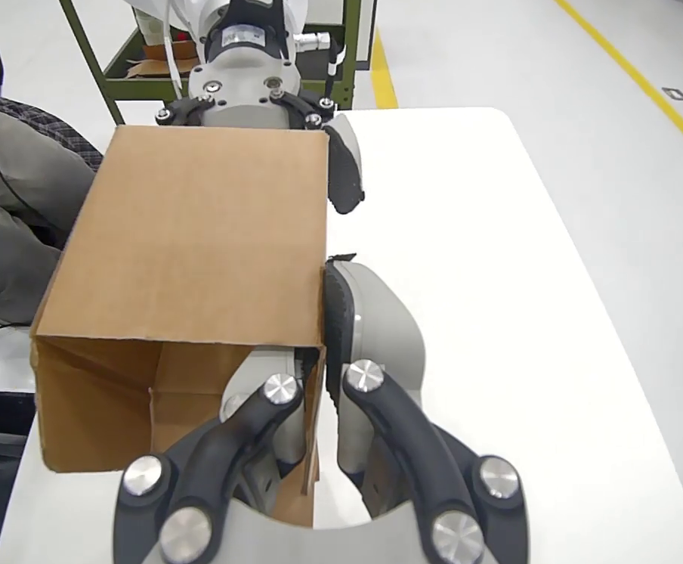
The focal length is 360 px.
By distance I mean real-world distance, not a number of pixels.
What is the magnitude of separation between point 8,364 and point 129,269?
2.431 feet

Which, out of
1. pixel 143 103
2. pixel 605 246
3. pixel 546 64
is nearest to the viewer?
pixel 605 246

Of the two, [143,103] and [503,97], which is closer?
[143,103]

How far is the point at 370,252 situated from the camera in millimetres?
437

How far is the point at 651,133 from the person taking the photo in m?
1.549

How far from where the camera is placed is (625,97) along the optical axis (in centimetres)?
168.8

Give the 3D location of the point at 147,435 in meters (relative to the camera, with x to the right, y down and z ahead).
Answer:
(-0.087, 0.068, 0.155)

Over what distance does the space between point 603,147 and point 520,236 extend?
4.738 feet

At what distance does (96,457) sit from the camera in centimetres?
12.2

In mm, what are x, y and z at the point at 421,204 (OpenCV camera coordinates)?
(99, -102, 479)

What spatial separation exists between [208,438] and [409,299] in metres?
0.345

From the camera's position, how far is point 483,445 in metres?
0.322

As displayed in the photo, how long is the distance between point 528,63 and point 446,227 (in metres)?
1.877

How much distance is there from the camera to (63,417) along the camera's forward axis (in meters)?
0.109

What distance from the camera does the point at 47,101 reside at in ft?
4.958

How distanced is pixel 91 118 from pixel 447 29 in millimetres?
1839

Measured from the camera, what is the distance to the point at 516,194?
488 mm

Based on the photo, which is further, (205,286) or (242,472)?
(205,286)

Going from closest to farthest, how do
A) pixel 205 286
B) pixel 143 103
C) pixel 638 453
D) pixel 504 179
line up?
pixel 205 286, pixel 638 453, pixel 504 179, pixel 143 103

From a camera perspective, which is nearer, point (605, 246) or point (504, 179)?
point (504, 179)

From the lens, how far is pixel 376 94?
1613 mm

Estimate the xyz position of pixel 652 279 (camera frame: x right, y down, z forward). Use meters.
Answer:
(1.010, -0.010, 1.154)

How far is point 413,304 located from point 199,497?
354 mm
